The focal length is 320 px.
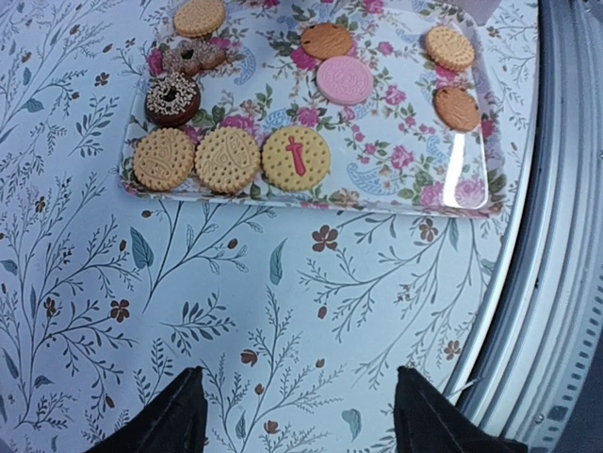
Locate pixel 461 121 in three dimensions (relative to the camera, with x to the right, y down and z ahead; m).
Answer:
(0.132, -0.082, 0.230)

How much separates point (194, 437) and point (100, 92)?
0.287 metres

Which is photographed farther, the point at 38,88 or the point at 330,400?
the point at 38,88

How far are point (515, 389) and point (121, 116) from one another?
1.342 ft

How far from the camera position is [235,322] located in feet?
0.698

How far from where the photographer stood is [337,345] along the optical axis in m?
0.211

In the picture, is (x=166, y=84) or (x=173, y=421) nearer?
(x=173, y=421)

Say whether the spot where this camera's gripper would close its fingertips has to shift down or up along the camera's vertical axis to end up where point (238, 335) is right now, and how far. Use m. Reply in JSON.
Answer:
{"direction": "down", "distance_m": 0.026}

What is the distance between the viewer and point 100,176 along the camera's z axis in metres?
0.227

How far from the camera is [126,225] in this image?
0.727 ft

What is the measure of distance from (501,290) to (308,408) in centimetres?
18.0

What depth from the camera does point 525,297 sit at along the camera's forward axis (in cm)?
21.7

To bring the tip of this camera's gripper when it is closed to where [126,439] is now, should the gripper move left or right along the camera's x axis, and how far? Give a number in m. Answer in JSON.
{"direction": "left", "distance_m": 0.038}

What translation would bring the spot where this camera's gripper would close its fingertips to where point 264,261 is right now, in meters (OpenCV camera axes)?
(-0.024, -0.025, 0.126)

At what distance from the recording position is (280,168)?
219mm

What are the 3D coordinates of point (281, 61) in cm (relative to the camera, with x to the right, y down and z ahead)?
(-1.5, -13.1, 24.0)

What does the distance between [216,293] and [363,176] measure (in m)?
0.133

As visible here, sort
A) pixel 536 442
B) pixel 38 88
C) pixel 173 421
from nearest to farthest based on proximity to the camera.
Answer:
1. pixel 173 421
2. pixel 536 442
3. pixel 38 88

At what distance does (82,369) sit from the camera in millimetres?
203

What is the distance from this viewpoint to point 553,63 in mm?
256

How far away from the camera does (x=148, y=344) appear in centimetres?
20.9

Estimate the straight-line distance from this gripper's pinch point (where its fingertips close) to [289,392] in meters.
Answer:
0.131

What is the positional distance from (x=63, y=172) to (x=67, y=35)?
17.5 centimetres

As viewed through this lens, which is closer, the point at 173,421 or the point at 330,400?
the point at 173,421

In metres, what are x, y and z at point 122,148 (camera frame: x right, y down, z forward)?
(-0.145, -0.060, 0.231)

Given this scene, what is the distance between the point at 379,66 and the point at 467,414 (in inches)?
11.73

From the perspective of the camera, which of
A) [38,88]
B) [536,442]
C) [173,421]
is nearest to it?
[173,421]
